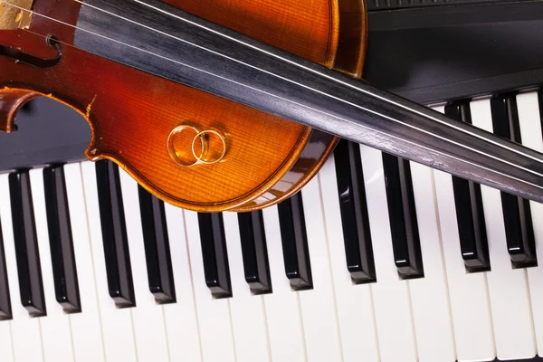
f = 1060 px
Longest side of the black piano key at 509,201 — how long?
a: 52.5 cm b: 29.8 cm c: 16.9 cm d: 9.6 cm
d
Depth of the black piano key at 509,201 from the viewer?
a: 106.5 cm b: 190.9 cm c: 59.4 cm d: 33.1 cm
c
